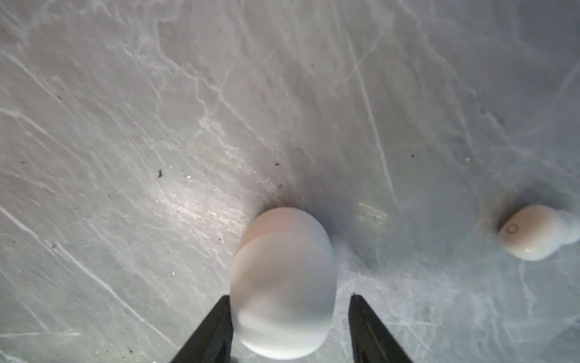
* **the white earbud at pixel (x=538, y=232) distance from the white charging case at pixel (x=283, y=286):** 99 millimeters.
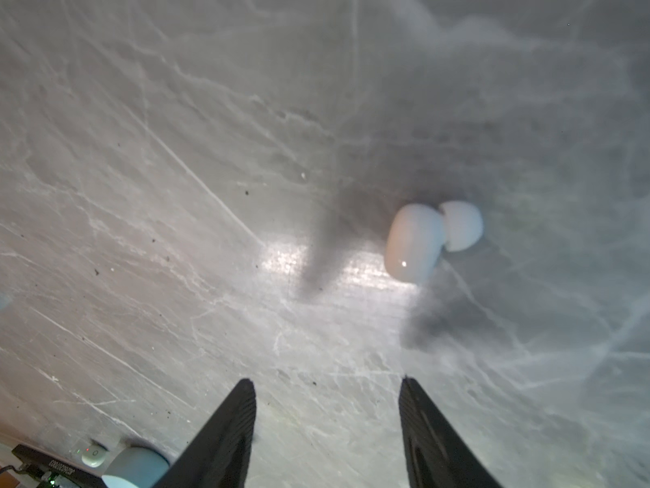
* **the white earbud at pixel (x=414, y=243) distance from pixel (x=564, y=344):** 61 millimeters.
